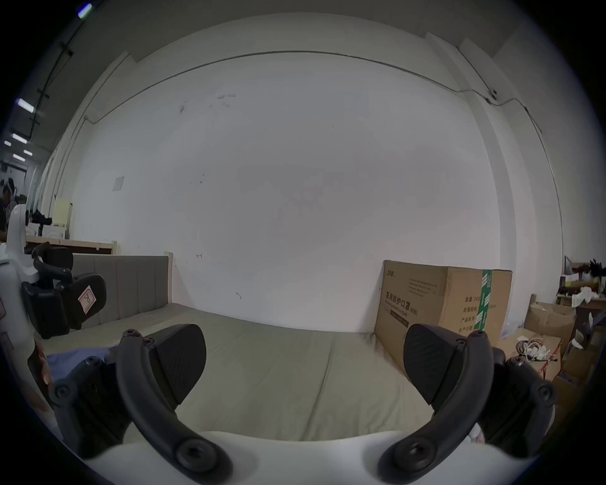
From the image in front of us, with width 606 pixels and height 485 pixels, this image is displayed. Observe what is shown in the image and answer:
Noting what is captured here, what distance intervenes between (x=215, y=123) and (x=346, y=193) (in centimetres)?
122.8

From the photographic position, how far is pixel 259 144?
115.6 centimetres

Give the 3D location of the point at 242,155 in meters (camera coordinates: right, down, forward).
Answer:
(-0.438, -0.635, 1.154)

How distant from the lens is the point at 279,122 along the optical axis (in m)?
1.16

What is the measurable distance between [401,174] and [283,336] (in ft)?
4.38

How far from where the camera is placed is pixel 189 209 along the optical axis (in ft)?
3.74

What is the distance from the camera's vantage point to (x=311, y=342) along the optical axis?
884 millimetres

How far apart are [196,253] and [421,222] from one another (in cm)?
161.1

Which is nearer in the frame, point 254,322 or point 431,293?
point 431,293

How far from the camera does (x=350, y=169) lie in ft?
3.70

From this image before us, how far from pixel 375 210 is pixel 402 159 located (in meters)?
0.49

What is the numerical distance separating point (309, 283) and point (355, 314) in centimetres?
36.8

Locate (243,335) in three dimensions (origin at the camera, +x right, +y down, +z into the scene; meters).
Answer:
(-0.328, 0.508, 0.865)

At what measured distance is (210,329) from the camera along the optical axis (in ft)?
2.78

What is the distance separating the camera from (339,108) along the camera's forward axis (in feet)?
3.78

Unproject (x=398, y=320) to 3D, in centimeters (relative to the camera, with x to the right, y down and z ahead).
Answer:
(48.8, 39.8, 77.6)

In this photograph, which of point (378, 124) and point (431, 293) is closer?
point (431, 293)

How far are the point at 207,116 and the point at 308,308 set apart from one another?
177.7cm

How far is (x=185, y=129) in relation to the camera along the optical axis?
3.877 ft

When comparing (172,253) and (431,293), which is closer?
(431,293)

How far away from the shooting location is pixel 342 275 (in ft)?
3.60
